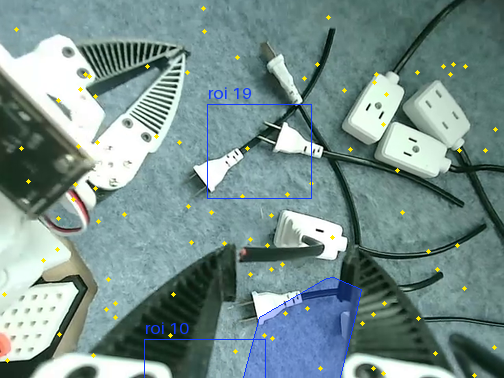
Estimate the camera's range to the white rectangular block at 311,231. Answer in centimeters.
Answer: 27.1
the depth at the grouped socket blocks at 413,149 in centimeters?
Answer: 28.0
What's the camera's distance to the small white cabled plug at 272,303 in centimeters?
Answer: 27.7
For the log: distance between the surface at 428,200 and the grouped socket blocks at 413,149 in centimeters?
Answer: 5.0
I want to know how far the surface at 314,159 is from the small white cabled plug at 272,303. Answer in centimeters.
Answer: 12.0
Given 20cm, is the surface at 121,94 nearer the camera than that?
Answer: no
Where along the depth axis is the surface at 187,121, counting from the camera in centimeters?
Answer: 28.6
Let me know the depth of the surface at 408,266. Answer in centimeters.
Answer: 29.7
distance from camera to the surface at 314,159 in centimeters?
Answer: 29.4
